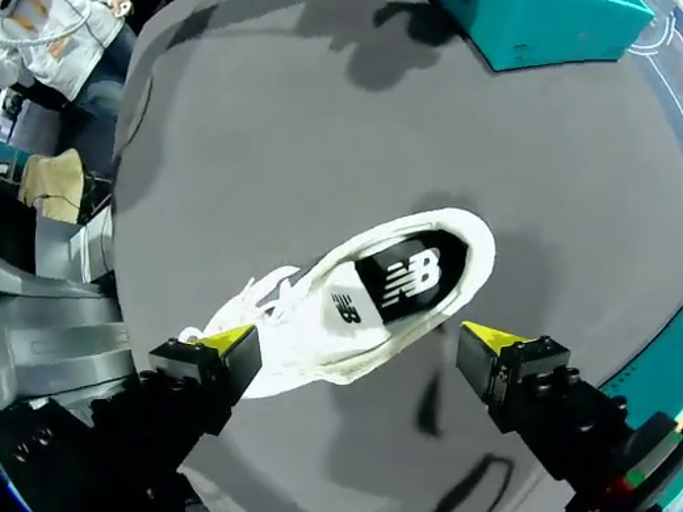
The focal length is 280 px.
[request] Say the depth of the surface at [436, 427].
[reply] 242mm
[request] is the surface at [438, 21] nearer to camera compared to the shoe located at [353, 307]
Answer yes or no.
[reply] no
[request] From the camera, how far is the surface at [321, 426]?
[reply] 266mm
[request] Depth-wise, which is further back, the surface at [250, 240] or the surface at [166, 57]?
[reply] the surface at [166, 57]
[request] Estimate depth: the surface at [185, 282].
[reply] 308mm
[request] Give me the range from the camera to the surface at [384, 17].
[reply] 278mm
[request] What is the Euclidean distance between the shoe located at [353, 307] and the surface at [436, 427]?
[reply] 190mm
